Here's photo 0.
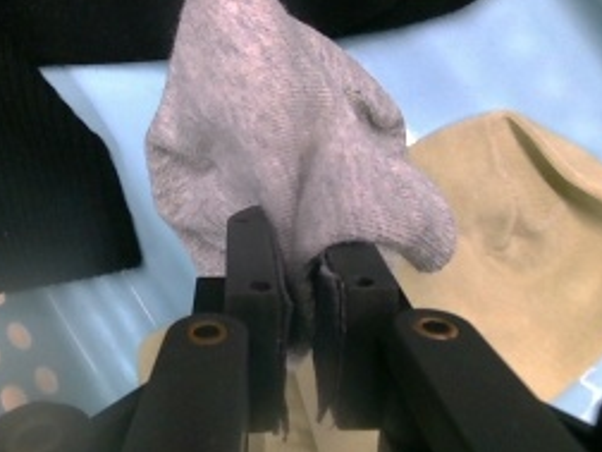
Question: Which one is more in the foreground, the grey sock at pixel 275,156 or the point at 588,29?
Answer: the grey sock at pixel 275,156

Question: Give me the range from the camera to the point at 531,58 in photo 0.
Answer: roughly 15.7 cm

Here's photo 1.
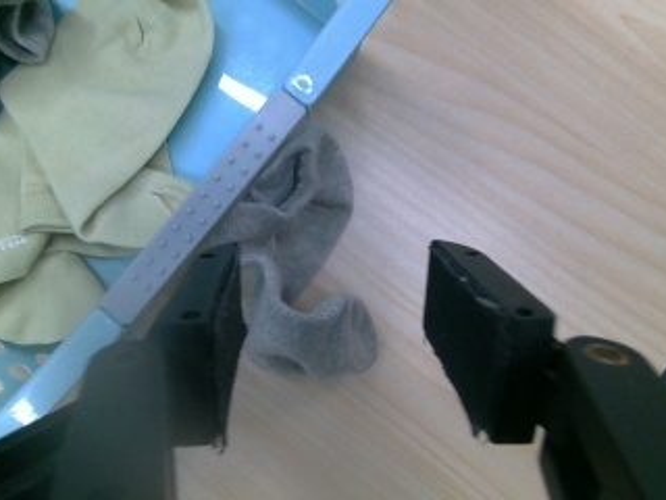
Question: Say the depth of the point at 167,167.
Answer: roughly 19.7 cm

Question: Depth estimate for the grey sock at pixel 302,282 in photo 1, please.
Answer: roughly 20.3 cm

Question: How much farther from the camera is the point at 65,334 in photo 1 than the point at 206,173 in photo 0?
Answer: 5.0 cm

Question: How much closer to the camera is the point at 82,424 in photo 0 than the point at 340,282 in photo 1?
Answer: 15.1 cm

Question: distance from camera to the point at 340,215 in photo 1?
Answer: roughly 20.4 cm

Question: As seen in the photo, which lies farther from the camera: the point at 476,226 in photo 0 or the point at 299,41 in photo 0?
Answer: the point at 476,226 in photo 0

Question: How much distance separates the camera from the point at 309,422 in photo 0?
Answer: roughly 14.8 cm

